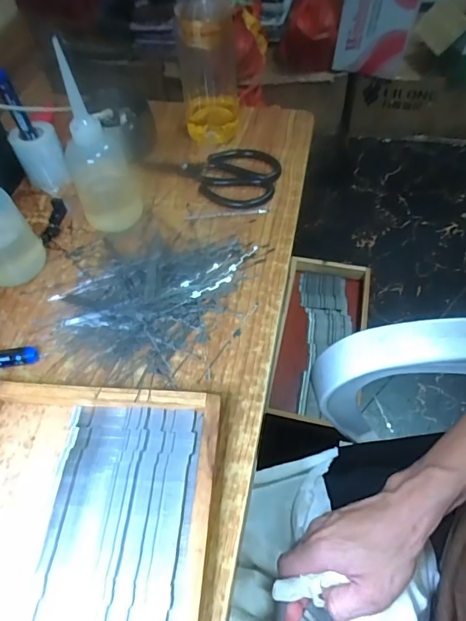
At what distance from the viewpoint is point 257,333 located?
406mm

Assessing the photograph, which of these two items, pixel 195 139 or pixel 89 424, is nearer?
pixel 89 424

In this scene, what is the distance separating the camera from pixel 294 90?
1634 millimetres

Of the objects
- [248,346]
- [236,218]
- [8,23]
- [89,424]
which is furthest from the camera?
[8,23]

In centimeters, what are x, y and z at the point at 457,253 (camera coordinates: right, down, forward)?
(75.1, -18.9, 144.8)

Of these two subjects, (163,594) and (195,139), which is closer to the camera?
(163,594)

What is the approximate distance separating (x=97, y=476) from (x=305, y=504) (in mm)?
253

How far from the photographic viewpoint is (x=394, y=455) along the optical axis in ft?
1.953

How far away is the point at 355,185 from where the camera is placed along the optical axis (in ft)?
5.591

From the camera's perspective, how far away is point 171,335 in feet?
1.342

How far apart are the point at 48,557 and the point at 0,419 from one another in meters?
0.120

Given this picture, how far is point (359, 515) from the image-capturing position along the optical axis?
39.1 cm

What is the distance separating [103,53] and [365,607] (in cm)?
226.4

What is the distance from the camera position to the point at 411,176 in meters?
1.726

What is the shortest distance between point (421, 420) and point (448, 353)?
701 millimetres

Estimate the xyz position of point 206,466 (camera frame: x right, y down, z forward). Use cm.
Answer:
(-1.9, 11.2, 31.2)

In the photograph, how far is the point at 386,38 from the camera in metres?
1.625

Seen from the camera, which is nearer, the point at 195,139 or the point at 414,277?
the point at 195,139

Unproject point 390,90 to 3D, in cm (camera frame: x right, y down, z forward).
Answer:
(62.0, -86.6, 170.9)

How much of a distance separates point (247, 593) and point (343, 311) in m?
0.771

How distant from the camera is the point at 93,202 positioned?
0.476 m

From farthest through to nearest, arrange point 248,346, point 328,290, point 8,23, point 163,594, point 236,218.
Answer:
point 328,290 → point 8,23 → point 236,218 → point 248,346 → point 163,594

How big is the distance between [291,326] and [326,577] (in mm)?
742
